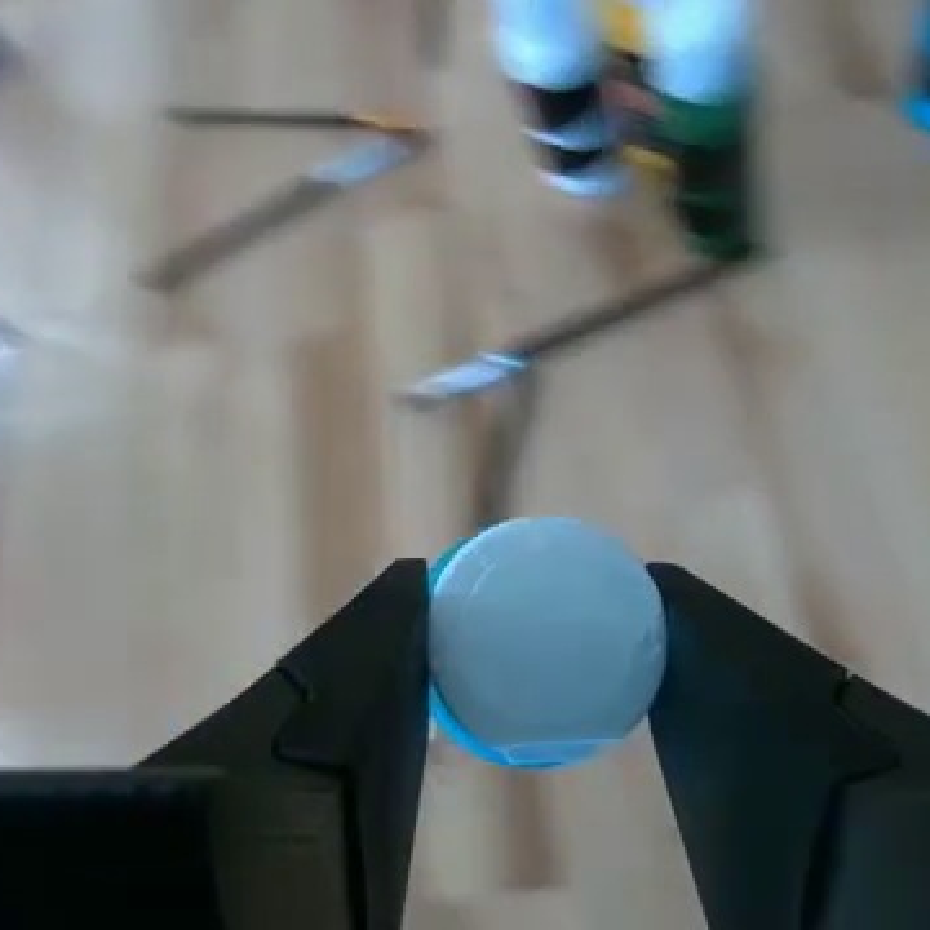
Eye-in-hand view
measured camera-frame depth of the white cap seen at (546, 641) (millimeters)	88
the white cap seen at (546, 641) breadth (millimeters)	26
